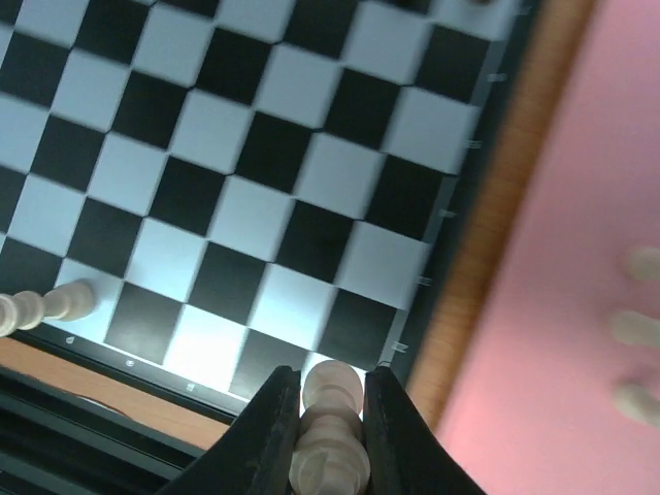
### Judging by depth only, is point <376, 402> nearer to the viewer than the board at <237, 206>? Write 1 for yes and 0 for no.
1

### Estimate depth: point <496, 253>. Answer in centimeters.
19.4 centimeters

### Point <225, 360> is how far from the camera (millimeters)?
186 millimeters

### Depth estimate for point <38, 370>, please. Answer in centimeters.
20.8 centimeters

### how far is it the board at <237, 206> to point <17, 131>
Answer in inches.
4.6 inches

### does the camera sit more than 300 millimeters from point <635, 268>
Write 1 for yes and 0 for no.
0

